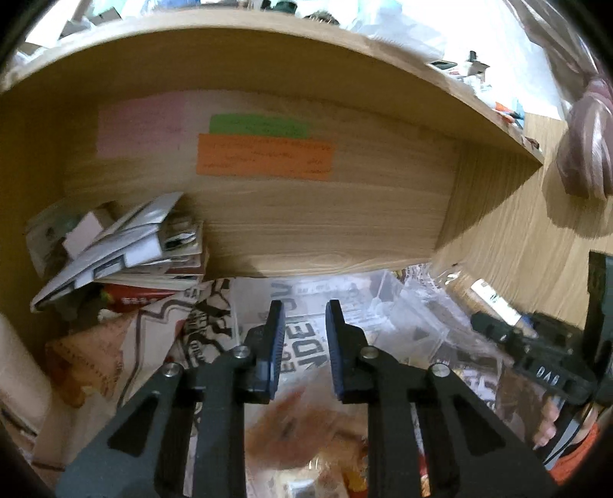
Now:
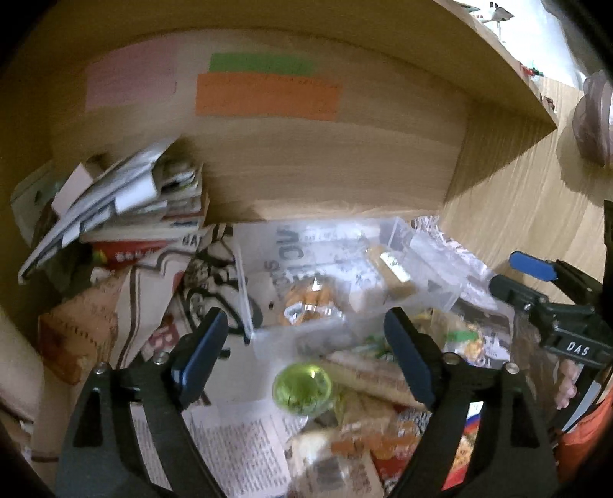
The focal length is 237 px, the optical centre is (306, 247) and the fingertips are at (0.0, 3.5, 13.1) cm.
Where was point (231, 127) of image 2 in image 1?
[230, 186]
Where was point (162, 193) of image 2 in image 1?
[166, 250]
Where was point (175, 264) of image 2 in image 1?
[177, 313]
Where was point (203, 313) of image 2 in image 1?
[201, 357]
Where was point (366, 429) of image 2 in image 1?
[340, 465]
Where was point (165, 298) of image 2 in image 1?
[167, 341]
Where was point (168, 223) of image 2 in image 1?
[171, 276]
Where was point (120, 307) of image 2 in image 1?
[126, 346]
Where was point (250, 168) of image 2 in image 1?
[248, 225]
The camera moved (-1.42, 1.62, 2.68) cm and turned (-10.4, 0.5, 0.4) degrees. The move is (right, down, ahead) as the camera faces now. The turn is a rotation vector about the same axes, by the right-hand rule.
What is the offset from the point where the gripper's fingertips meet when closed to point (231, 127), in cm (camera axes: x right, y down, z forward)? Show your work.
Same point in image 1: (230, 186)
Lens distortion: too large to triangulate
Depth by eye ~ 28.1 cm
Right of the camera ~ -10.1 cm
Down from the camera ~ -16.4 cm
Offset = (right, down, depth) - fingertips = (-10.1, -16.4, 28.1) - (0.0, 3.5, 13.1) = (-10.1, -19.9, 15.0) cm
Between the fingers? no
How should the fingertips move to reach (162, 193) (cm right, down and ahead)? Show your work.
Same point in image 1: (166, 250)
Lens distortion: too large to triangulate
Depth by eye ~ 20.7 cm
Right of the camera ~ -14.8 cm
Down from the camera ~ -5.6 cm
Offset = (right, down, depth) - fingertips = (-14.8, -5.6, 20.7) - (0.0, 3.5, 13.1) = (-14.8, -9.1, 7.6) cm
Between the fingers? no
